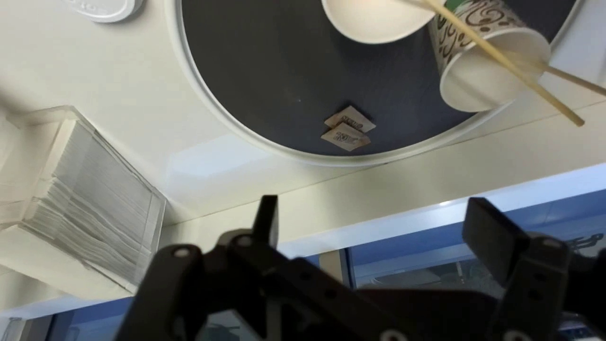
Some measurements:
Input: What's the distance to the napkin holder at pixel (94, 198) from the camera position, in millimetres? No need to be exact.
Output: It's about 503 mm away.
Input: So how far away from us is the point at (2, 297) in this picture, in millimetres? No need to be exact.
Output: Maybe 889 mm.
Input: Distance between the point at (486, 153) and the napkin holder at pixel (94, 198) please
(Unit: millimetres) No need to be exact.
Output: 611 mm
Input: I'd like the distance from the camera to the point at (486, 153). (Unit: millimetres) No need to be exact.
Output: The point at (486, 153) sits about 572 mm away.
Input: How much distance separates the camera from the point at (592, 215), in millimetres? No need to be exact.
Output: Close to 663 mm.
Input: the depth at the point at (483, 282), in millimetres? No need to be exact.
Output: Roughly 1021 mm from the viewpoint.
